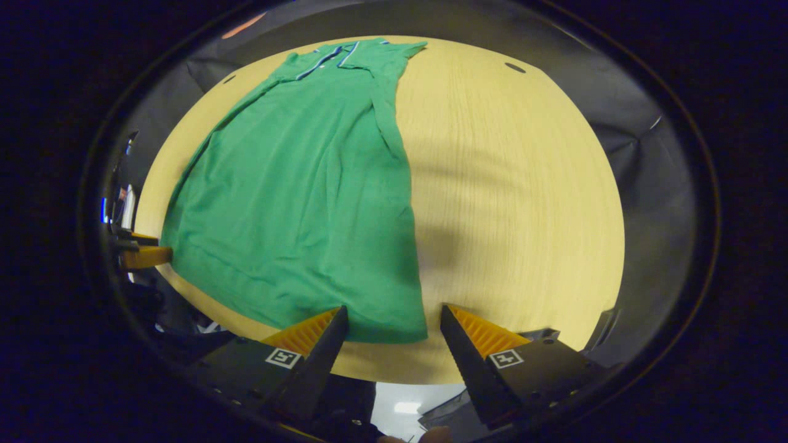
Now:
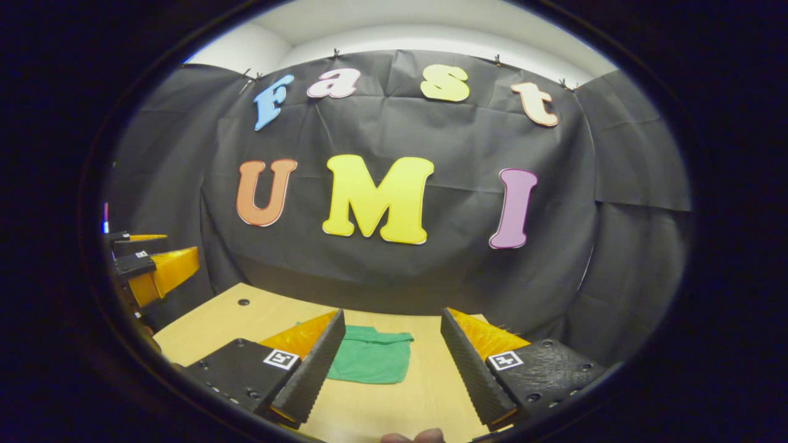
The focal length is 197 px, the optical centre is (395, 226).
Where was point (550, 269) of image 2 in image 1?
hidden
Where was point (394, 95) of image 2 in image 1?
hidden
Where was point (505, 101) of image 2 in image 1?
hidden
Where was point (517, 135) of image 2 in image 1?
hidden
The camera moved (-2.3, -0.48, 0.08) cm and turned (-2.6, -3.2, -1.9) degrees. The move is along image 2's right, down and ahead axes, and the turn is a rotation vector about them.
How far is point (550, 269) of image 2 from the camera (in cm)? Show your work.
In image 1: hidden, so can't triangulate
Depth by eye ≈ 47.7 cm
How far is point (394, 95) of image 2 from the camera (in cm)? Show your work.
In image 1: hidden, so can't triangulate
Depth by eye ≈ 44.2 cm
